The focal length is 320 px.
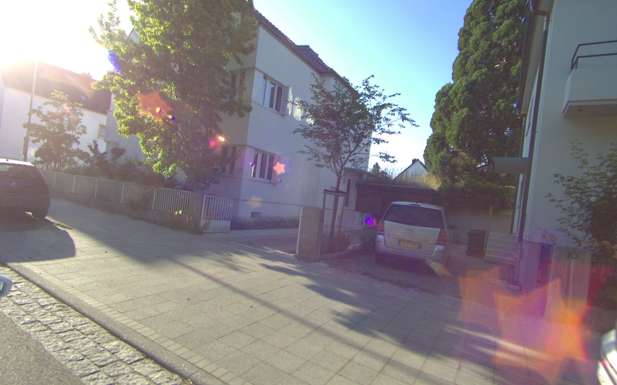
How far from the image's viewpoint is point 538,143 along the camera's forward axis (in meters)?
7.88

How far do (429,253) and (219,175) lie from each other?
769 centimetres

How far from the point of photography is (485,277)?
8098 mm

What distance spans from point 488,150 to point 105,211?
2354cm

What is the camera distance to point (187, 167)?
10621 millimetres

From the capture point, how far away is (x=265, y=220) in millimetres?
13259

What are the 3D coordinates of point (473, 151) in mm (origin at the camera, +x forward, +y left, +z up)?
(23414, -12114, 3495)

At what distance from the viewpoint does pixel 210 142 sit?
1077 cm

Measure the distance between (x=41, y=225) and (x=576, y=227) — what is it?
11.9 metres

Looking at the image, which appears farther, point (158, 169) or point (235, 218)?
point (235, 218)

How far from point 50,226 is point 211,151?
4810 millimetres

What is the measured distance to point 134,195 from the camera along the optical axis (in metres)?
12.8

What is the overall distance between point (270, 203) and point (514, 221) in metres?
12.0

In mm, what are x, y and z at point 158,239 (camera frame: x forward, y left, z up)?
(7731, 3693, -903)

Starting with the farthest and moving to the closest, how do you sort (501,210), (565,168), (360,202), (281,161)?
1. (360,202)
2. (501,210)
3. (281,161)
4. (565,168)

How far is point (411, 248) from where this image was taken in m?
7.27

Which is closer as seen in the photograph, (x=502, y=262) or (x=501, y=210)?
(x=502, y=262)

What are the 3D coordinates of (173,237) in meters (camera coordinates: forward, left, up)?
(8.20, 3.54, -0.92)

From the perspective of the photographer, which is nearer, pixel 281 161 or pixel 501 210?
pixel 281 161

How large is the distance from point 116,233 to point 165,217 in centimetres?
220

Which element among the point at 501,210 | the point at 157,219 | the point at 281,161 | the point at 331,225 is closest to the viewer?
the point at 331,225

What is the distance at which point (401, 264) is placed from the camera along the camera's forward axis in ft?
27.6

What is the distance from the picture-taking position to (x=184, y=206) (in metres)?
9.61
